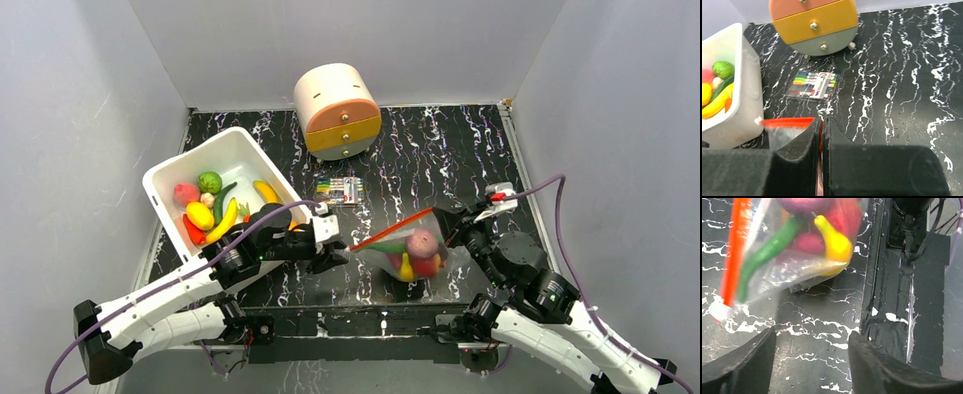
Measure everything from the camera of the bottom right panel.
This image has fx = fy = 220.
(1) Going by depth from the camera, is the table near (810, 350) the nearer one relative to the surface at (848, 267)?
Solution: Yes.
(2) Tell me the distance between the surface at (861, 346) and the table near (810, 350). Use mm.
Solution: 241 mm.
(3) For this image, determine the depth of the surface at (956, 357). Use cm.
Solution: 35.3 cm.
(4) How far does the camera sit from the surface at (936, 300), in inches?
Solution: 15.1 in.
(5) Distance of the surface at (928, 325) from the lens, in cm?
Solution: 36.6 cm.
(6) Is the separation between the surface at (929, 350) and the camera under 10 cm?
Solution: No.
